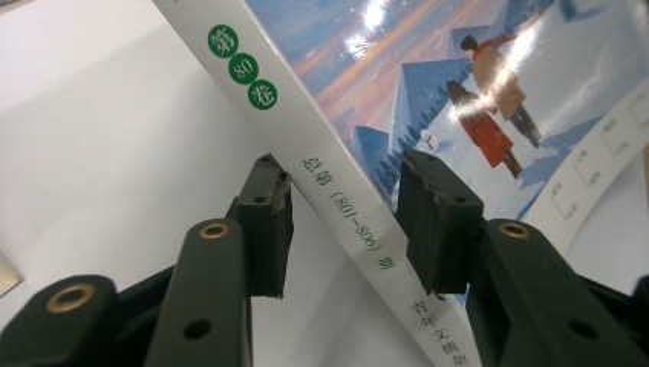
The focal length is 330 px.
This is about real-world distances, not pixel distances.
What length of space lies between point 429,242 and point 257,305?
99 mm

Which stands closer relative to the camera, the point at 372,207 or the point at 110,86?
the point at 372,207

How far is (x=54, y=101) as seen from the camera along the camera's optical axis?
0.743ft

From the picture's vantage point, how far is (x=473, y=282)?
0.074 metres

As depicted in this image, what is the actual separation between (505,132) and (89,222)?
0.702 ft

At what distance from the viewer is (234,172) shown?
19.6 cm

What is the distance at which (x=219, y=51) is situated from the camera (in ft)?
0.275

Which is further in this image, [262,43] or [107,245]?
[107,245]

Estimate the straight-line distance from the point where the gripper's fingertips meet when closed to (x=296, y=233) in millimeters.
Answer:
71

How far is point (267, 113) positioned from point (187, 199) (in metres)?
0.116

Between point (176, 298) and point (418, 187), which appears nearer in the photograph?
point (176, 298)

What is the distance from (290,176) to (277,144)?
0.033ft

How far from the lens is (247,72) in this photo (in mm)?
86

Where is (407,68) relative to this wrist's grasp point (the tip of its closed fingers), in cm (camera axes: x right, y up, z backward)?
(2.4, 4.9, -2.3)

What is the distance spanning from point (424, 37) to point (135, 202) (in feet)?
0.555

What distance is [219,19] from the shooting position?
81mm

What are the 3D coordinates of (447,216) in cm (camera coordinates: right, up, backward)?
(2.7, -0.7, -7.3)

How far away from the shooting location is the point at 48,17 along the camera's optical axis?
289 millimetres

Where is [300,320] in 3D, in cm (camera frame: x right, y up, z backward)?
(-1.0, -6.1, -14.8)

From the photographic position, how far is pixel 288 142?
91 mm

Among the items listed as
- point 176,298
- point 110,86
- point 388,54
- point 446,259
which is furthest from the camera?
point 110,86

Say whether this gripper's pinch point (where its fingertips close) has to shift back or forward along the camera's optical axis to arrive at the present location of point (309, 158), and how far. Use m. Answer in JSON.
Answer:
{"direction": "back", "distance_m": 0.021}

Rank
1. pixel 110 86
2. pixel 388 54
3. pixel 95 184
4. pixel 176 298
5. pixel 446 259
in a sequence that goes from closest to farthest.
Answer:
pixel 176 298
pixel 446 259
pixel 388 54
pixel 95 184
pixel 110 86

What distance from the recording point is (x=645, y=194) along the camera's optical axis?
0.200 meters

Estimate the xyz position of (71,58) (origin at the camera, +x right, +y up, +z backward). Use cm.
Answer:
(-19.7, 9.7, -25.6)

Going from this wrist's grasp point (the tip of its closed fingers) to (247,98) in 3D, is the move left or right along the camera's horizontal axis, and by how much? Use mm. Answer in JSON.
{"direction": "left", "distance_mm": 30}

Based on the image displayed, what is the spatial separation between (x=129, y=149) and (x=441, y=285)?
7.83 inches
